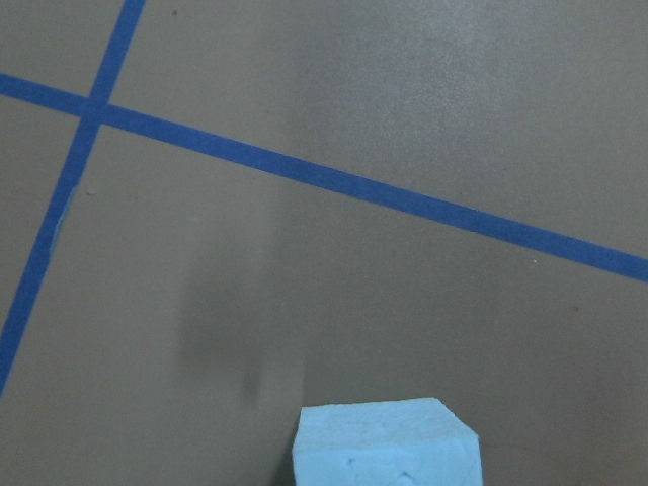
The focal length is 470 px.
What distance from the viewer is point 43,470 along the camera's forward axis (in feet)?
0.663

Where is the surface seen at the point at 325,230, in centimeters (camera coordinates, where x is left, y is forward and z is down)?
(-0.1, 21.0, -0.5)

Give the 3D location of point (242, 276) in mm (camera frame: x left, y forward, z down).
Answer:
(37, 209, 16)

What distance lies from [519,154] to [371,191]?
0.070m

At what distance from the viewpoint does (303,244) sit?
0.689ft

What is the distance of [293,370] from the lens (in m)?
0.204

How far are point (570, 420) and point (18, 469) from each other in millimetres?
240

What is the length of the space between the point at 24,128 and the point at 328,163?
0.143m

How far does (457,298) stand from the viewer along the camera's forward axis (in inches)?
8.12

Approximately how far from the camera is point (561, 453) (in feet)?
0.652

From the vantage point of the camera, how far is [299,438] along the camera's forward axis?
6.22 inches

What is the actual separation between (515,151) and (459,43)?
0.057 meters

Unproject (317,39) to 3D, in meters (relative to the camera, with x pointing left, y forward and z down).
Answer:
(0.003, 0.219, -0.095)

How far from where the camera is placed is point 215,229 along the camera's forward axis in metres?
0.211

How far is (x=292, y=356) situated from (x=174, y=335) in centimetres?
5.3

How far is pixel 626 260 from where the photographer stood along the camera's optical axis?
0.677 feet

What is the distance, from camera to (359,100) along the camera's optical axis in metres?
0.216

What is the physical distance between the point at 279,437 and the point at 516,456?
0.102 metres
